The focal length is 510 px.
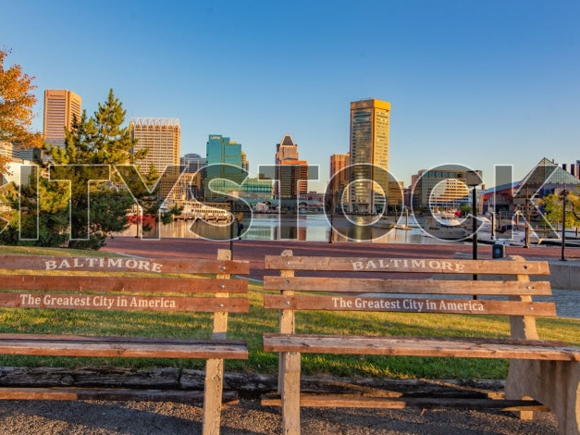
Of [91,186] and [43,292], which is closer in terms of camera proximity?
[43,292]

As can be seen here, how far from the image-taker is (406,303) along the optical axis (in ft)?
11.5

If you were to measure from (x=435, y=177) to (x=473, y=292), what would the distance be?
1119 inches

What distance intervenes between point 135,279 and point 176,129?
72490mm

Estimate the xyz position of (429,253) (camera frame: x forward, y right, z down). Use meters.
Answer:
(26.10, 6.89, 1.75)

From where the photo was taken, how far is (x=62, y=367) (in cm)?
364

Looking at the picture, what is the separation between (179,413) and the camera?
11.1ft

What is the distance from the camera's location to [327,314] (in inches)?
275

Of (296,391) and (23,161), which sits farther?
(23,161)

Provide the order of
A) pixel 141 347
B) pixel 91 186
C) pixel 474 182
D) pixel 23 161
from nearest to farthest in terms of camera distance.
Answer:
pixel 141 347 → pixel 474 182 → pixel 91 186 → pixel 23 161

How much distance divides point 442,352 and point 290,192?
7068 centimetres

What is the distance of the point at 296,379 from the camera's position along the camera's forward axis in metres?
3.01

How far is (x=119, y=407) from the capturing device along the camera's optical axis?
3.42 metres

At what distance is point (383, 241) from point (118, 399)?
32.8 m

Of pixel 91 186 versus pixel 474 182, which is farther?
pixel 91 186

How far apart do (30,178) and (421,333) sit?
19.3 m

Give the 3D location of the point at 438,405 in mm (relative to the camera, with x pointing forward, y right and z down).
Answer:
(3436, 957, 1221)

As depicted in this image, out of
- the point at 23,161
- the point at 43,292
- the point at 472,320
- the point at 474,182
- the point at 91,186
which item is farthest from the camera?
the point at 23,161

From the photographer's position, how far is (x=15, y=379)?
3514 mm

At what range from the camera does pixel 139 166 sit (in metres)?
24.7

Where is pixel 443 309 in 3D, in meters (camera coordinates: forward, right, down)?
(3.53, 1.02, 0.61)

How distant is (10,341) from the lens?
9.70ft

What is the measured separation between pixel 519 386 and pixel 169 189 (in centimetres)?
2629
